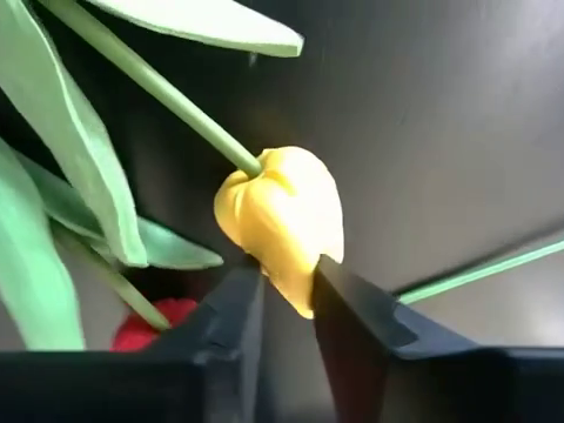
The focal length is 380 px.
how far away is point (517,67) from the camera in this shot
A rough figure will do.

5 inches

Depth of point (354,108) from the viewer? A rough figure will do.

5 inches

I need to know which is nearer the camera, point (360,100) or point (389,302).

point (389,302)

please estimate depth for point (320,126)
A rough figure will do.

5 inches

What's the camera depth reading for point (227,219)? A rough figure will do.

4 inches

What's the distance to point (523,56) from the camera position? A rough figure will do.

5 inches

Between point (227,219) and point (523,56), how far is it? A rough figure will do.

5 inches

